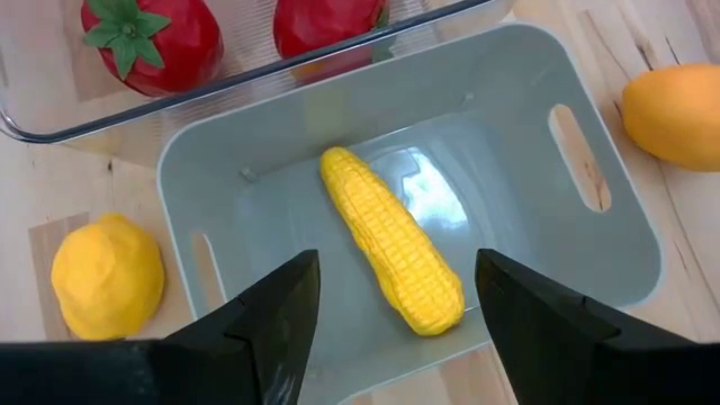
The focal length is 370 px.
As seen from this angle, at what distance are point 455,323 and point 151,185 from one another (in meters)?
0.205

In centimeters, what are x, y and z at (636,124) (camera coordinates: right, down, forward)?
(17.1, -5.2, 22.6)

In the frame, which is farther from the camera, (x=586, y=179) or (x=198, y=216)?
(x=586, y=179)

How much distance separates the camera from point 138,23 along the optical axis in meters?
0.183

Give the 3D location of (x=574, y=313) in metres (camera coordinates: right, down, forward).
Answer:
(0.039, 0.020, 0.067)

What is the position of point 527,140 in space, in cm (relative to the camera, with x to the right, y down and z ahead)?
(9.5, -3.9, 21.1)

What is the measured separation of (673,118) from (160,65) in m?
0.286

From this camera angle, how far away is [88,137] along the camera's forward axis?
0.137 m

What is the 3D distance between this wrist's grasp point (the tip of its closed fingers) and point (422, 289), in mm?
87

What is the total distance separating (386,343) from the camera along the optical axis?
0.214m

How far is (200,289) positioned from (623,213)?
0.637 feet

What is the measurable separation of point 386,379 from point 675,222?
0.221 metres

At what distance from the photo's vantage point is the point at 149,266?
20.3 centimetres

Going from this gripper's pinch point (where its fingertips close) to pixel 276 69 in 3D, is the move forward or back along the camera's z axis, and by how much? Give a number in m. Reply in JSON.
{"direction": "forward", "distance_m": 0.031}

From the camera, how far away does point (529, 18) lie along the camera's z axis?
0.853 ft

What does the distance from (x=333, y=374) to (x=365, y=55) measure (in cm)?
16.2

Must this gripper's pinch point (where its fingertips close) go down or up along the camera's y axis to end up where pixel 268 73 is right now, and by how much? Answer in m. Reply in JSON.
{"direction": "up", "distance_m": 0.070}

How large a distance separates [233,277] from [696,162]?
0.273 meters

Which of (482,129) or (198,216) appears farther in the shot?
(482,129)

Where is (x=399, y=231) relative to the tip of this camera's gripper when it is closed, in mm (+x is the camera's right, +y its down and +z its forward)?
(9, -6, 87)

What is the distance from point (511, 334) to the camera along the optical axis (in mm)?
85

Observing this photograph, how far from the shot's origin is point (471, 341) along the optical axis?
0.177 metres

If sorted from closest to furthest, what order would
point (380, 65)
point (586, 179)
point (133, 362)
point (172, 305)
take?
point (133, 362) < point (380, 65) < point (172, 305) < point (586, 179)

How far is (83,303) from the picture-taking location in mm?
180

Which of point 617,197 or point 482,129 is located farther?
point 482,129

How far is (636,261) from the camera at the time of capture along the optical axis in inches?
6.36

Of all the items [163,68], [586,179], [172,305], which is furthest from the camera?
[586,179]
